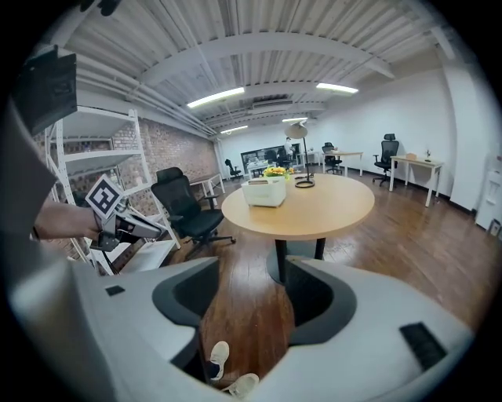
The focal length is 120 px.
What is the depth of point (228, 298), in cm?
80.0
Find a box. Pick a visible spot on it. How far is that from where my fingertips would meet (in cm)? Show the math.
Where the fingertips would meet: pixel (243, 253), depth ≈ 10.7 cm
Box: pixel (264, 192), depth ≈ 53.6 cm
Forward = object depth - fingertip depth = 53.6 - 10.7 = 42.9 cm
Right of the fingertips ≈ 7.0 cm
Down from the fingertips ≈ -7.8 cm
Distance = sqrt(forward^2 + right^2 + down^2) = sqrt(42.9^2 + 7.0^2 + (-7.8)^2) = 44.2 cm
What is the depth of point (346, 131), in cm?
317.1
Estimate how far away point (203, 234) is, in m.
1.084
